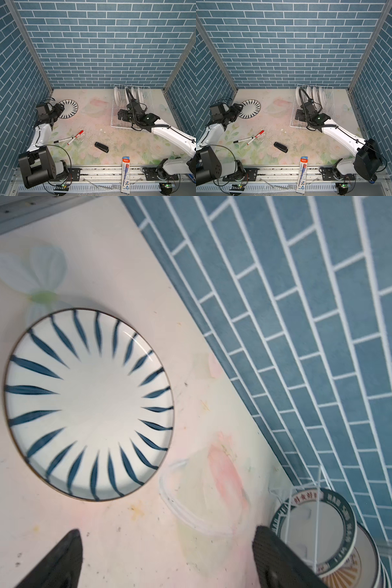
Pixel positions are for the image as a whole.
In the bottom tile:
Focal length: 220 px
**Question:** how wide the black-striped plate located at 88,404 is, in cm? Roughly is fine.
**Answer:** Around 20 cm.

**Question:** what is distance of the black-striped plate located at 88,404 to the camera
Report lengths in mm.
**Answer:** Around 255 mm.

